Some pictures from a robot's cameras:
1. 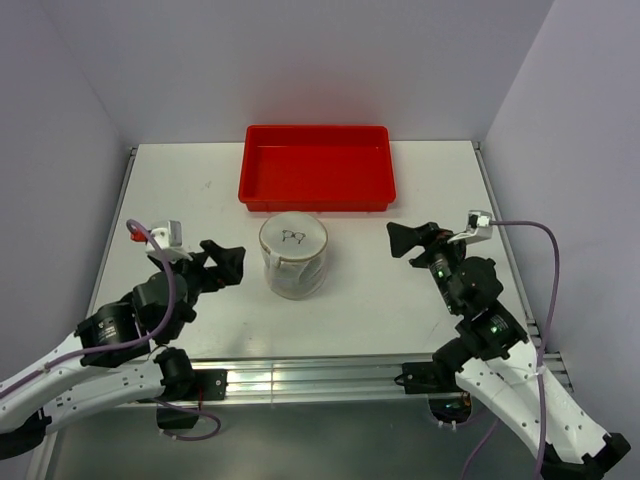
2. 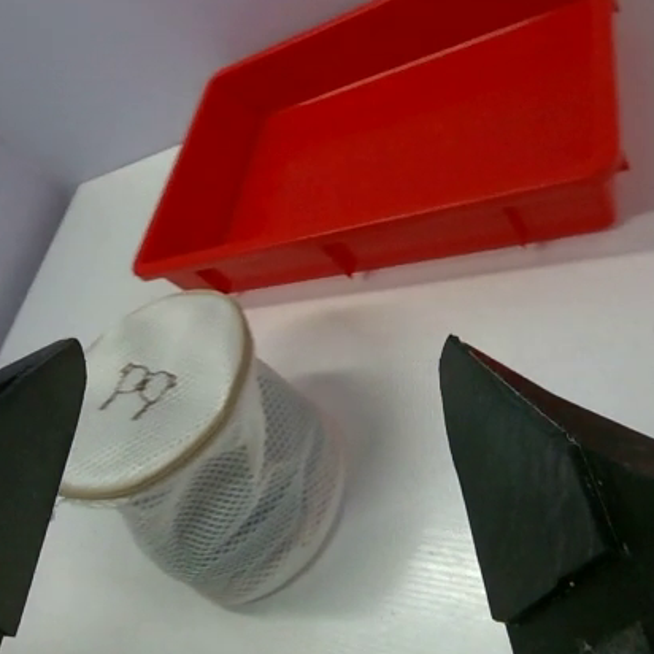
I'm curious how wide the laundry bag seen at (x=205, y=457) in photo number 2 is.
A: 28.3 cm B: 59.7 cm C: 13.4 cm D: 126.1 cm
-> C
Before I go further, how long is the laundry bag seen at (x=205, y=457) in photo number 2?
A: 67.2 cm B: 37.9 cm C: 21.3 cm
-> C
